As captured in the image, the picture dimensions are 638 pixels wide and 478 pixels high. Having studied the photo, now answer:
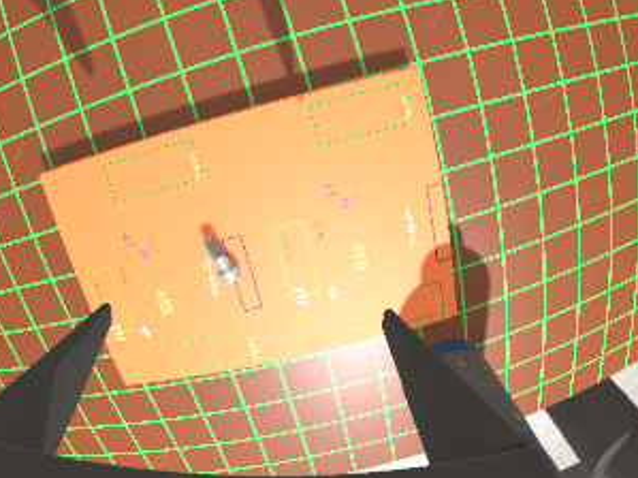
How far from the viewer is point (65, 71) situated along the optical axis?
22.5cm

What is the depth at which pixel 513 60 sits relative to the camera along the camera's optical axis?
0.25 metres

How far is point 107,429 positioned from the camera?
31.9cm

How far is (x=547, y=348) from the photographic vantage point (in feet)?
1.08

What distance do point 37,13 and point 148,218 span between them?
0.497 feet

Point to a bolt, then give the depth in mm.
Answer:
(222,261), 249 mm

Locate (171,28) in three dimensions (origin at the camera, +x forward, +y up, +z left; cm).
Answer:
(22.6, 12.2, 8.2)

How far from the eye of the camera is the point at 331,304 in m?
0.28

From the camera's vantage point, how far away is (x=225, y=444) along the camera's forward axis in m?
0.33

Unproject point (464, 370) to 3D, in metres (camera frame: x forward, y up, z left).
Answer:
(0.278, -0.086, -0.098)

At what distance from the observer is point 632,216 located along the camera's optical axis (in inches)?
11.84

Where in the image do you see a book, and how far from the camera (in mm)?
(278, 212), 253 mm

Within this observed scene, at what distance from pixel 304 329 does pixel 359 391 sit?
0.08m

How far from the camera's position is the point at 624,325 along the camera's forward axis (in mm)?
336
